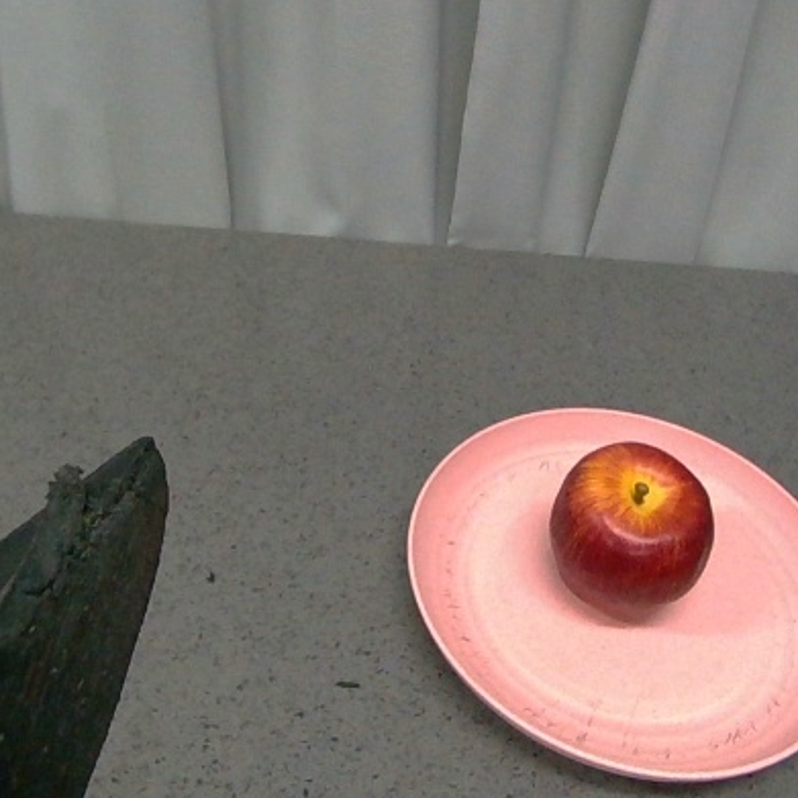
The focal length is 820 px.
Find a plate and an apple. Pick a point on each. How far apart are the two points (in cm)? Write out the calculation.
Plate: at (772, 678), depth ~ 38.5 cm
Apple: at (629, 525), depth ~ 37.9 cm
Offset in the image plane ~ 10.3 cm
Depth offset = 38.5 - 37.9 = 0.6 cm
Straight-line distance = sqrt(offset in the image plane**2 + depth offset**2) = sqrt(10.3**2 + 0.6**2) = 10.3 cm
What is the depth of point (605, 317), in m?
0.66
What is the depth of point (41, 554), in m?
0.08
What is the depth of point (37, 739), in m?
0.07
